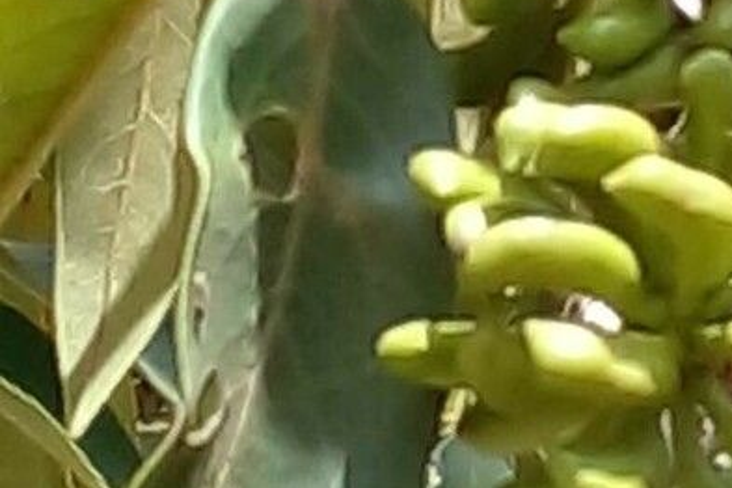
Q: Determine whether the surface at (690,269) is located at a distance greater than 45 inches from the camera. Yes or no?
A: no
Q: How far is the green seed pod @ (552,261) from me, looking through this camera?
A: 19.6 inches
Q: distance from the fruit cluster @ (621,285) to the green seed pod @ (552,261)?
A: 0.4 inches
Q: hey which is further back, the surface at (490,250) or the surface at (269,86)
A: the surface at (269,86)
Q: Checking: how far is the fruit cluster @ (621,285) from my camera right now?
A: 19.7 inches
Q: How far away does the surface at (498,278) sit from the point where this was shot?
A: 19.7 inches
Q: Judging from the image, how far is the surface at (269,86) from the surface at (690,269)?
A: 4.7 inches
